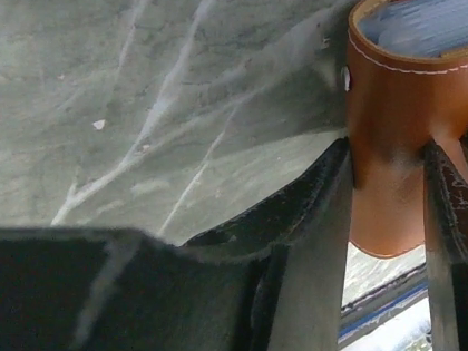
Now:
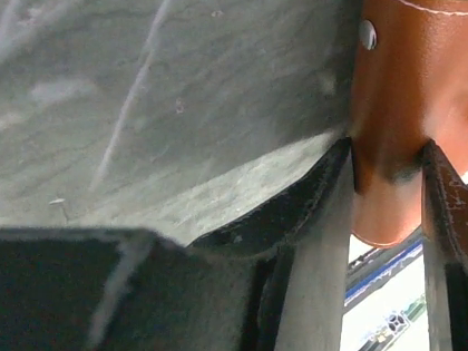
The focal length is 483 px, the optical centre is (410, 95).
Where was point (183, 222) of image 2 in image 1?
hidden
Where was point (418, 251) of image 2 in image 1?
[406, 302]
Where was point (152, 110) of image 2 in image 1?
[199, 196]
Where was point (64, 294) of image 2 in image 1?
on the gripper
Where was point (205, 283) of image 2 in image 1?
on the gripper
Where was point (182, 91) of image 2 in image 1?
[221, 184]
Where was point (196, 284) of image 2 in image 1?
on the gripper
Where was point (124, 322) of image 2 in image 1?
on the gripper
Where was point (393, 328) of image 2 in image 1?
out of view
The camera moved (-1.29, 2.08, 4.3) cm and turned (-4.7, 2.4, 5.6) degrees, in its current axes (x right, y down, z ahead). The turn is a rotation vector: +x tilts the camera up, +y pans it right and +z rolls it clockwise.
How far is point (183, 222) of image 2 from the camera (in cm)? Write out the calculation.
Same point in image 1: hidden, so can't triangulate
Estimated depth ~ 13.4 cm
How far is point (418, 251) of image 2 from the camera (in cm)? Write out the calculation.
Same point in image 1: (406, 302)
Lens distortion: small
Without the rotation = (406, 302) rotated by (4.7, -2.4, -5.6) degrees = (404, 257)
Parallax in x = 404 - 418 = -14 px
Pixels from centre = 404 - 410 = -6 px
Depth = (focal length * move right - pixels from centre * move ahead) / parallax = (483 * (-1.29) - (-6) * 4.3) / (-14) = (-623.07 - (-25.8)) / (-14) = -597.27 / (-14) = 42.7 cm
